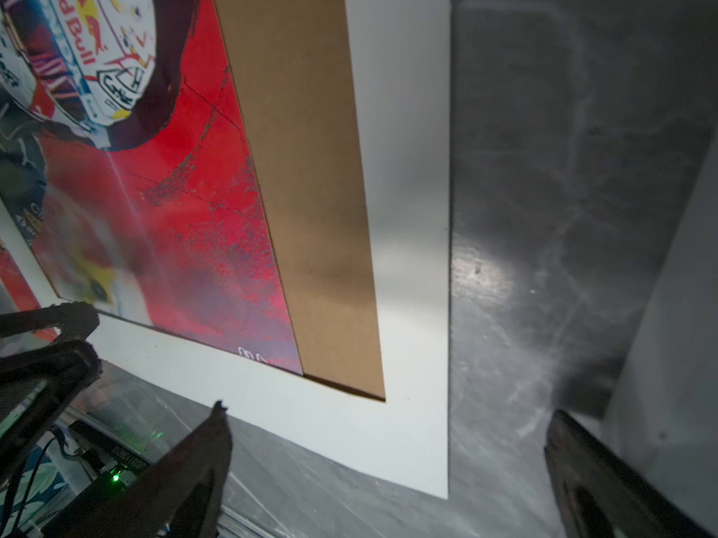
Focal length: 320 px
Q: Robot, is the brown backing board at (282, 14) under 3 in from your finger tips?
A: no
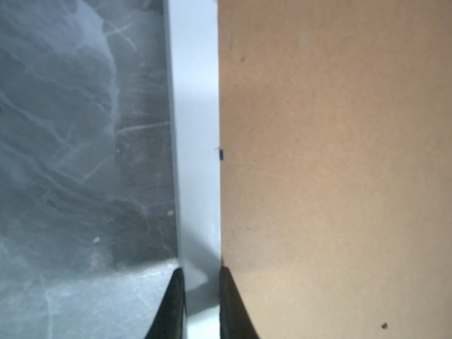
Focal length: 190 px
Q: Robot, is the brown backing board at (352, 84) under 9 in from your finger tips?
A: yes
